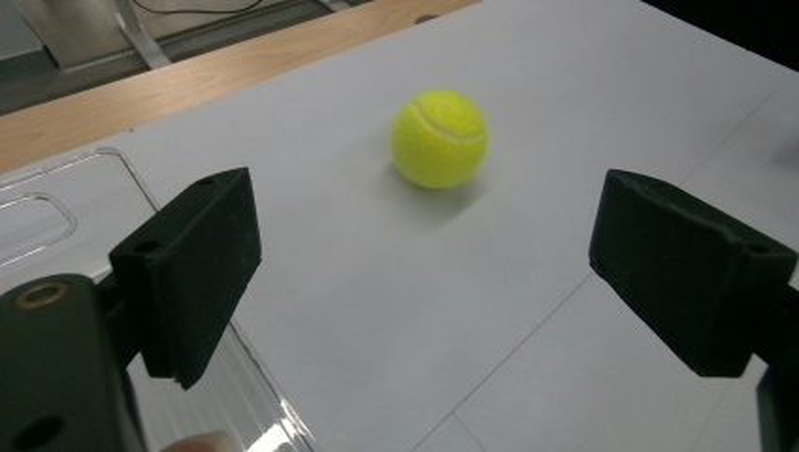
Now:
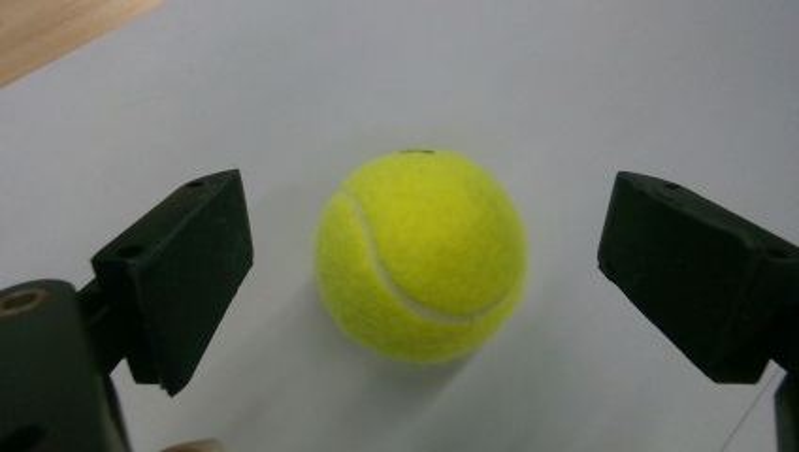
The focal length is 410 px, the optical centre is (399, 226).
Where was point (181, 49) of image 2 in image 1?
[314, 82]
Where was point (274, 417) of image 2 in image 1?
[360, 222]
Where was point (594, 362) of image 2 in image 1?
[533, 217]
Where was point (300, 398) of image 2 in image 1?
[374, 216]
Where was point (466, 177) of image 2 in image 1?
[457, 95]
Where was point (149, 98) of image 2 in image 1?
[298, 99]
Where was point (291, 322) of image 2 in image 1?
[369, 187]
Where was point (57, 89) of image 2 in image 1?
[253, 93]
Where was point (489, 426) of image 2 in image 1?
[475, 237]
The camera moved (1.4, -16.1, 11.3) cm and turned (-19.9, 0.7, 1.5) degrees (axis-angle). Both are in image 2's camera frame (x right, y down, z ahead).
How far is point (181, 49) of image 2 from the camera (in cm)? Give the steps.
In image 1: (314, 82)
Lens distortion: small
With the camera's turn undone = (314, 82) rotated by (19.9, -0.7, -1.5) degrees = (283, -107)
Shift in y = -107 - 49 = -156 px
Pixels from centre = -107 - 226 = -333 px
Depth = (focal length * move down - pixels from centre * move ahead) / shift = (410 * (-16.1) - (-333) * 11.3) / (-156) = (-6601 - (-3762.9)) / (-156) = -2838.1 / (-156) = 18.2 cm
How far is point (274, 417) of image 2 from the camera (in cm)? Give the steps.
In image 1: (360, 222)
Lens distortion: small
With the camera's turn undone = (360, 222) rotated by (19.9, -0.7, -1.5) degrees = (350, 74)
Shift in y = 74 - 417 = -343 px
Pixels from centre = 74 - 226 = -152 px
Depth = (focal length * move down - pixels from centre * move ahead) / shift = (410 * (-16.1) - (-152) * 11.3) / (-343) = (-6601 - (-1717.6)) / (-343) = -4883.4 / (-343) = 14.2 cm
